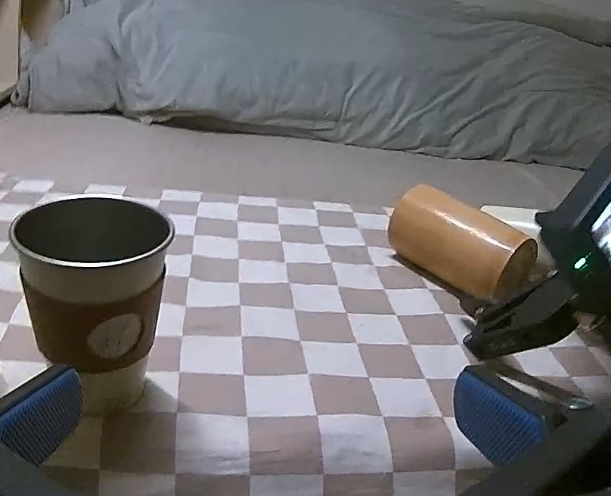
[INFO] the checkered cloth located at (284, 313) camera distance: 0.421 metres
[INFO] camera proximity the grey duvet located at (345, 56) vs the wooden cup located at (457, 245): The wooden cup
[INFO] the brown sleeve located at (65, 329)/the surface at (544, 456) farther from lens: The brown sleeve located at (65, 329)
[INFO] relative depth the surface at (417, 112) wrt the surface at (57, 122): 0.205 metres
[INFO] the grey duvet located at (345, 56) / the wooden cup located at (457, 245) distance: 0.819 metres
[INFO] the surface at (499, 196) range from camera: 1.002 metres
[INFO] distance camera to the surface at (87, 280): 0.245 metres
[INFO] range to the surface at (554, 60): 1.343 metres
